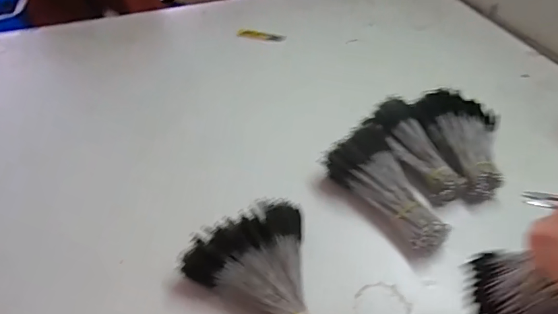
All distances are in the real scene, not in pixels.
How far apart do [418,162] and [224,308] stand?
1.188 feet

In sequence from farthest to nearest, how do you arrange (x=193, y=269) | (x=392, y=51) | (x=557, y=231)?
(x=392, y=51) → (x=193, y=269) → (x=557, y=231)

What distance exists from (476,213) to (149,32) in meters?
0.918

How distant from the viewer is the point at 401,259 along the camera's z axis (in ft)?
1.888

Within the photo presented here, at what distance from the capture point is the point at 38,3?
4.883 feet

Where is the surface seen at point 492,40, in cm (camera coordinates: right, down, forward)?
(48.3, -26.5, 100.1)

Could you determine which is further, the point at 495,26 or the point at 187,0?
the point at 187,0

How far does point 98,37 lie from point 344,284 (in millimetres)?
944

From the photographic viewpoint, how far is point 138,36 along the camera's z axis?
1156 mm

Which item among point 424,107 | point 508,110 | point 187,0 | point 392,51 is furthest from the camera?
point 187,0

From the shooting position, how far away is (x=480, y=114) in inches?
29.74

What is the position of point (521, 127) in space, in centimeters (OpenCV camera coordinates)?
(43.9, -5.3, 80.2)

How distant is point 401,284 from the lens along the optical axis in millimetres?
552

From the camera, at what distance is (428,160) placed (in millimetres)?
672

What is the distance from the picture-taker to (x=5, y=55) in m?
1.109

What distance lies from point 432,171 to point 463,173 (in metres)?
0.043

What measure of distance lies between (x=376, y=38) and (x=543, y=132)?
43.7 centimetres

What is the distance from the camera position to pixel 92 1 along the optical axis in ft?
5.026

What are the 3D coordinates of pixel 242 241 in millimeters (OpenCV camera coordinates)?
(-47, 108, 566)

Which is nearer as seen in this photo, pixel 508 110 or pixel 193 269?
pixel 193 269

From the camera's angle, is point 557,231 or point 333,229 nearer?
point 557,231

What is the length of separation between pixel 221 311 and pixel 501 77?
0.747 metres

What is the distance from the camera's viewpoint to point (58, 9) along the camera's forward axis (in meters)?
1.503
